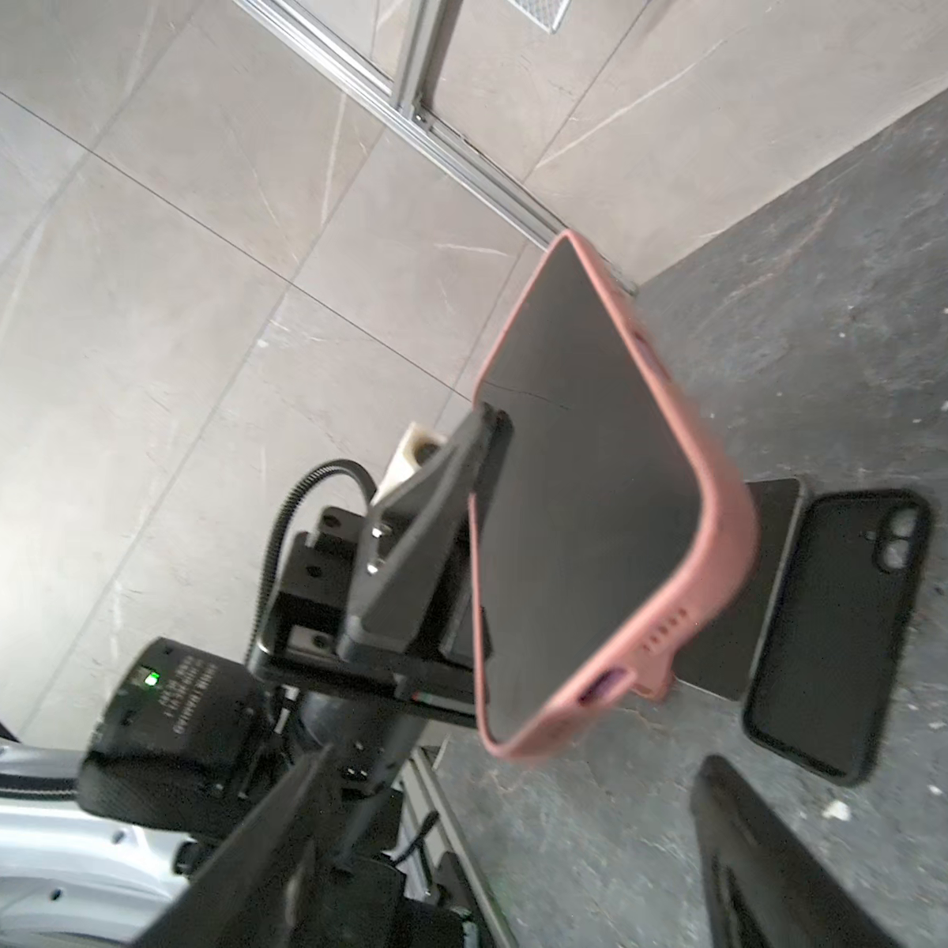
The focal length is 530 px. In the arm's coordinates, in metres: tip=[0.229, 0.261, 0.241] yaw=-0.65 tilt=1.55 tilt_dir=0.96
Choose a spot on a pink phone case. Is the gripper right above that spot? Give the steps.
Pink phone case: at (716, 524)
Going straight down, the gripper lands: right of the picture
Gap right in the picture ~ 0.056 m (measured parallel to the ground, though from here the point appears left of the landing spot)
Gap up in the picture ~ 0.004 m
Picture right, in the arm's axes = (cos(yaw), sin(yaw)) = (cos(-0.65), sin(-0.65)) = (0.796, -0.605)
Picture up, in the arm's axes = (-sin(yaw), cos(yaw)) = (0.605, 0.796)
Move = gap right * picture right + gap up * picture up = 0.056 * (0.796, -0.605) + 0.004 * (0.605, 0.796) = (0.047, -0.031) m
New position = tip + move = (0.229, 0.261) + (0.047, -0.031) = (0.276, 0.230) m
Length of the move = sqrt(0.047**2 + (-0.031)**2) = 0.056 m
Lined up (within 0.02 m)? 0.056 >= 0.02, so no
